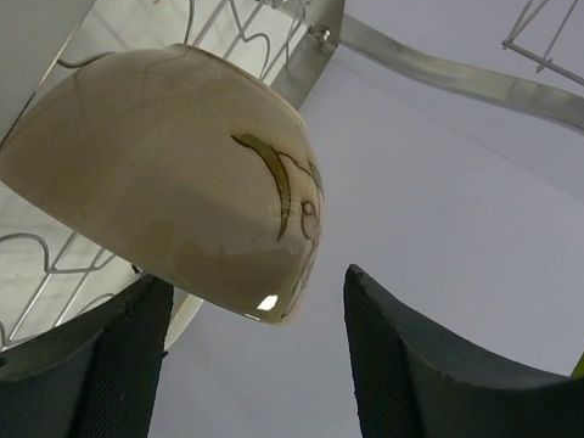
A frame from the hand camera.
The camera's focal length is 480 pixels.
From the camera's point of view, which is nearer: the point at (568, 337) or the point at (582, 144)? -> the point at (582, 144)
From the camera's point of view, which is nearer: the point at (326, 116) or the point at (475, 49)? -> the point at (475, 49)
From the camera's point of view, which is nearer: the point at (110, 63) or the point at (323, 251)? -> the point at (110, 63)
